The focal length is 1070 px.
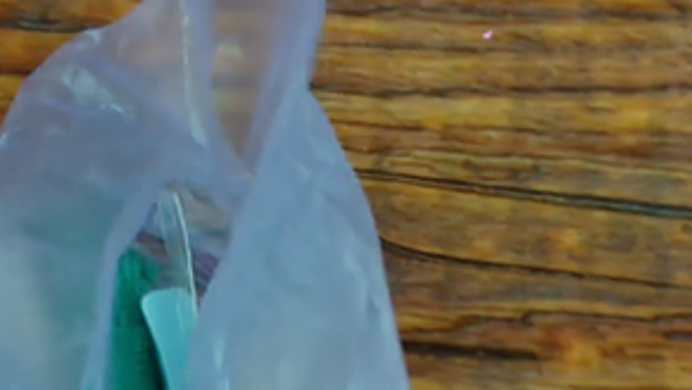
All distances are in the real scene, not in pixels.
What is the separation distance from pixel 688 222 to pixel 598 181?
2.22 inches

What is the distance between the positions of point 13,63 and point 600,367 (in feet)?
1.22

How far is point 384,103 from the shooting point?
0.62m

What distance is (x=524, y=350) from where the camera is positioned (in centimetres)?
62.2

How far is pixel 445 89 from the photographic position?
0.63m

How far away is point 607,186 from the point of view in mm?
639

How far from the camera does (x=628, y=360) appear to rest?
2.072 ft

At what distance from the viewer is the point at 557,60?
0.64 m

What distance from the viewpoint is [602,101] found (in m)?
0.64

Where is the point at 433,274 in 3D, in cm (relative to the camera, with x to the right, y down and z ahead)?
(4.9, 4.5, 61.7)

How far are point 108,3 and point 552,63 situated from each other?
0.26m

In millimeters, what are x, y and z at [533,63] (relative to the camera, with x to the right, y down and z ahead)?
(106, -75, 639)

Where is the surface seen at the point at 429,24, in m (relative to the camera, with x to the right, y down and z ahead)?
(0.047, -0.097, 0.631)

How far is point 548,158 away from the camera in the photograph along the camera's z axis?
2.083 ft

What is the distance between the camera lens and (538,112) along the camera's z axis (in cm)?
63.7

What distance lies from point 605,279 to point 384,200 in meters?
0.13
